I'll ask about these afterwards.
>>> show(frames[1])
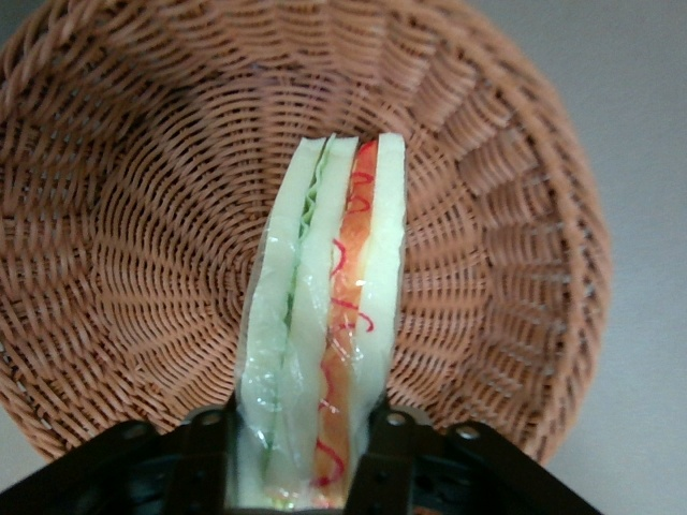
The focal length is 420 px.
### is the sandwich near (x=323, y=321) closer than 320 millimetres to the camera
Yes

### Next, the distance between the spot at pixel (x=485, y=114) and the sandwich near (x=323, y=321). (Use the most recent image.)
Approx. 105 millimetres

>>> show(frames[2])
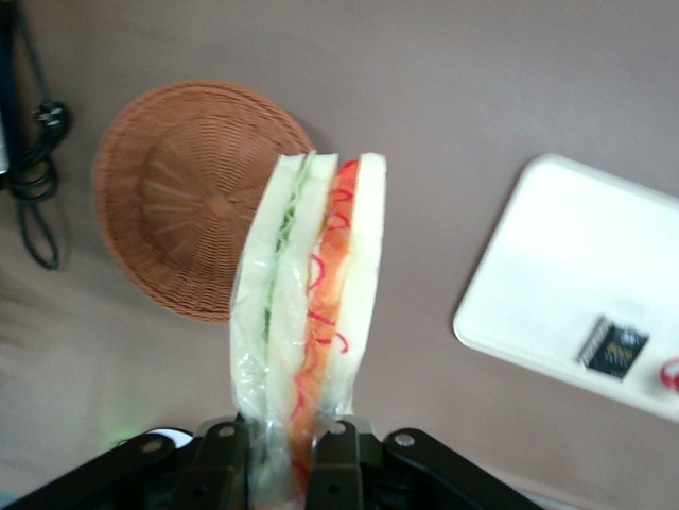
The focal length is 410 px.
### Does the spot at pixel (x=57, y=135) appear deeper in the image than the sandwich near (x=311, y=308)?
Yes

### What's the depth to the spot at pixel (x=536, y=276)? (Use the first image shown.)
Approx. 184 millimetres

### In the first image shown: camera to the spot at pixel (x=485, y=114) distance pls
Approx. 166 millimetres

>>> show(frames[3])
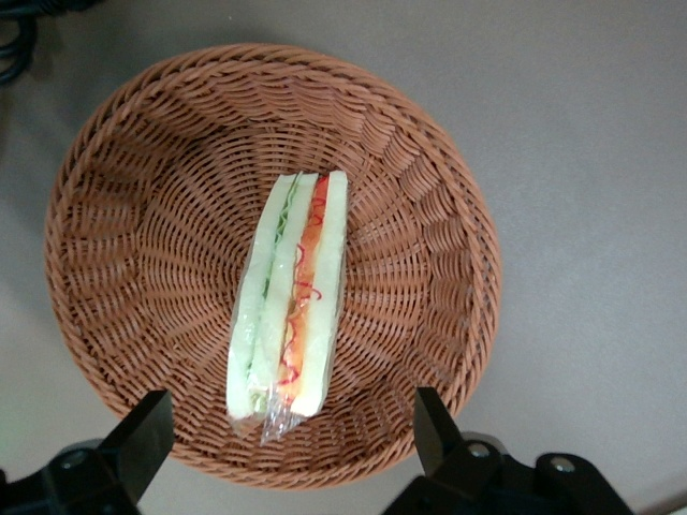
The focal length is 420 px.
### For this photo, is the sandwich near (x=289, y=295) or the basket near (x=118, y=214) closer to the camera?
The sandwich

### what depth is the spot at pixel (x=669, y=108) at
Approx. 259 millimetres

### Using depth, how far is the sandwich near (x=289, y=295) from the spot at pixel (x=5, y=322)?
Approx. 294 millimetres

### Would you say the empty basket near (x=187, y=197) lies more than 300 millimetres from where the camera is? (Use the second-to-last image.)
Yes

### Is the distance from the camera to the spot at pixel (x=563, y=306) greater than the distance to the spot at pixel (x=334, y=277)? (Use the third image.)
Yes

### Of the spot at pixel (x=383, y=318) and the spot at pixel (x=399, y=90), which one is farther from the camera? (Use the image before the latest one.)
The spot at pixel (x=383, y=318)

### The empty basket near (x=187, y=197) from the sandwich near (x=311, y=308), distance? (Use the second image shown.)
Approx. 448 millimetres

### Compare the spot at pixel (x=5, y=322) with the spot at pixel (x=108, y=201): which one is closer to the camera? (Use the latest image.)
The spot at pixel (x=108, y=201)

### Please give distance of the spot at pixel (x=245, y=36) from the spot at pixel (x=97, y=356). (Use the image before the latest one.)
Approx. 511 millimetres

